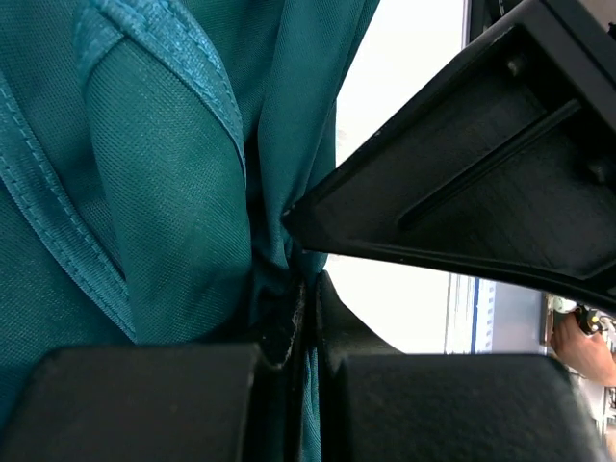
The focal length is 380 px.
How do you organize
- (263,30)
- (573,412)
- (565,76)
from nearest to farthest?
(573,412) → (565,76) → (263,30)

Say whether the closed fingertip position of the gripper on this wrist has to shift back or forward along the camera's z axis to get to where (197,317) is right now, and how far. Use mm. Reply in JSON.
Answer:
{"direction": "back", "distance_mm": 50}

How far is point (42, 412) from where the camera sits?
0.031 m

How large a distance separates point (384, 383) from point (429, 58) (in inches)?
10.24

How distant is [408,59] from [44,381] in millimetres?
237

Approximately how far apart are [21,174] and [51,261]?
0.072 feet

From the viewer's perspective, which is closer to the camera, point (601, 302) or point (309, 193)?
point (601, 302)

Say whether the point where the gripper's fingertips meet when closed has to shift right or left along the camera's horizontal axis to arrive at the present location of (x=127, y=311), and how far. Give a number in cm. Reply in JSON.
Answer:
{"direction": "left", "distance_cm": 4.8}

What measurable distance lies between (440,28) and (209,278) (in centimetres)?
25.1

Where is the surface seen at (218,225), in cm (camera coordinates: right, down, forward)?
(-2.4, -0.2, 9.8)

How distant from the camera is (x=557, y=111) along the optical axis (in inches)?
3.21

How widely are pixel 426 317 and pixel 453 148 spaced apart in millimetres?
190

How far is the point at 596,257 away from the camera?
0.088 m

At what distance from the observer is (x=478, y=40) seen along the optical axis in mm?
82

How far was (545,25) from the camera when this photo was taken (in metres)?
0.076

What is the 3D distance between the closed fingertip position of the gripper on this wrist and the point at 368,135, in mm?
85

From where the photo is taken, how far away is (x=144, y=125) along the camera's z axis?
8.3cm

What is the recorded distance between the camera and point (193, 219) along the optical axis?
92 millimetres

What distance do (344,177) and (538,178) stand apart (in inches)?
1.90

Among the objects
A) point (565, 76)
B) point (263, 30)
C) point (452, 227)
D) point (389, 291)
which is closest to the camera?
point (565, 76)

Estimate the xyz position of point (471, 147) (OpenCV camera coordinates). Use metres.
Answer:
(0.040, -0.021, 0.094)

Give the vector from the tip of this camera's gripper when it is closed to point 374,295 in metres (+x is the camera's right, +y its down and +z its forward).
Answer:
(0.035, 0.016, 0.055)

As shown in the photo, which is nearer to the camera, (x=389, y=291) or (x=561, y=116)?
(x=561, y=116)

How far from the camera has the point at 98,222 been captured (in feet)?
0.321

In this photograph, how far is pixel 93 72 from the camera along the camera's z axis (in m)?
0.079

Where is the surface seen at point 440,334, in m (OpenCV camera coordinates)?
(0.096, 0.077, 0.285)

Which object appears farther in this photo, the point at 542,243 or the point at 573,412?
the point at 542,243
